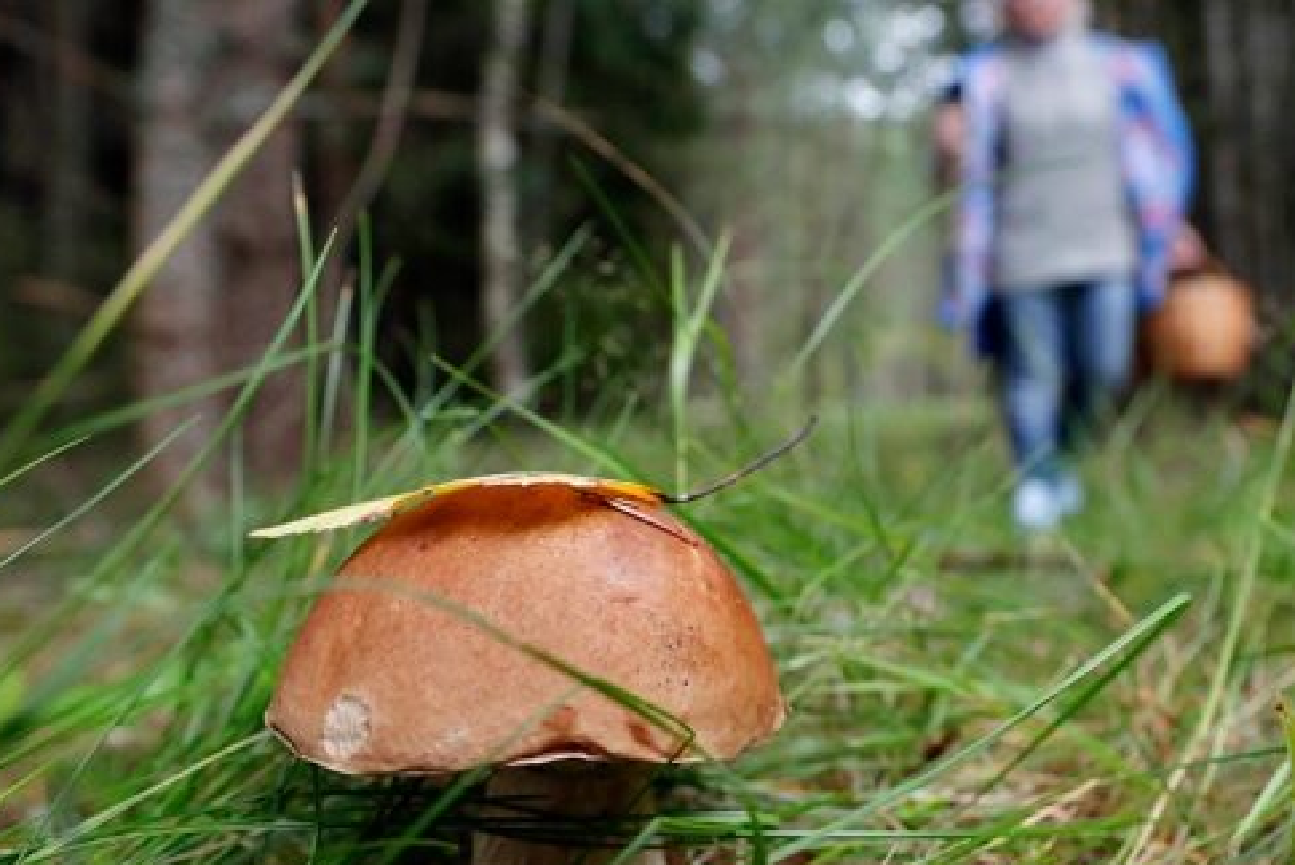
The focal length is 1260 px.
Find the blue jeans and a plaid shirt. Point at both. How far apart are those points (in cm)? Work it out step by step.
Blue jeans: pixel (1063, 365), depth ~ 358.6 cm
Plaid shirt: pixel (1138, 164), depth ~ 337.4 cm
Difference across the image ~ 53.4 cm
Depth difference = 358.6 - 337.4 = 21.2 cm
Total distance = sqrt(difference across the image**2 + depth difference**2) = sqrt(53.4**2 + 21.2**2) = 57.5 cm
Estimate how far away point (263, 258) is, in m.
3.975
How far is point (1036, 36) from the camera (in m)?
3.371
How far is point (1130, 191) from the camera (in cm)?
341.1
